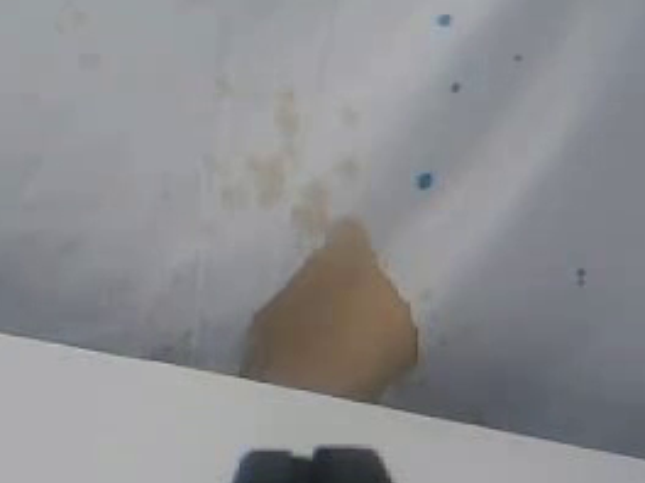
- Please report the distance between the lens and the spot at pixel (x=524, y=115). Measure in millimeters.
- About 793 mm.
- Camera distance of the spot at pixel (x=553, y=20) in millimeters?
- Its depth is about 775 mm.
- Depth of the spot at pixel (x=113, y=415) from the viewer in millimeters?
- Around 686 mm.
